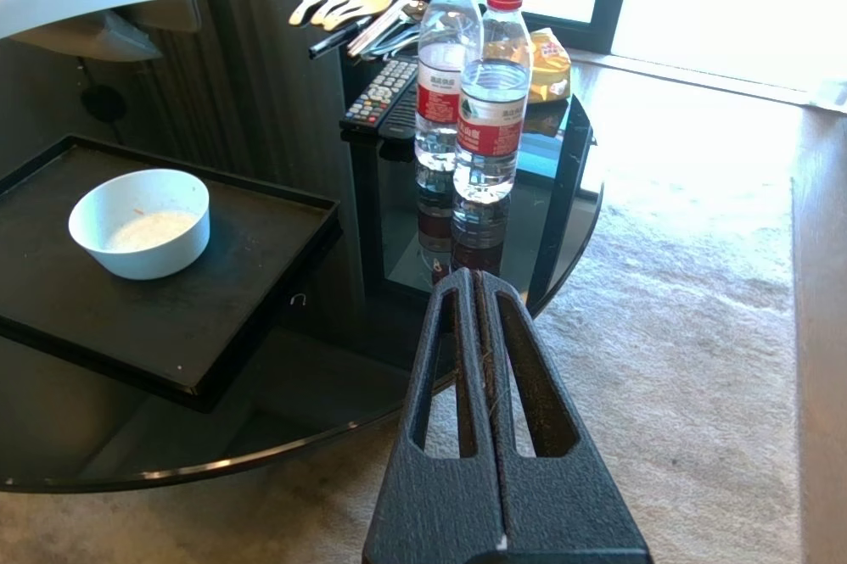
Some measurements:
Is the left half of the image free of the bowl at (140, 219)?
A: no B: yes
A
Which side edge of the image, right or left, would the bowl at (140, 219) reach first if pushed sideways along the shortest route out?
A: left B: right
A
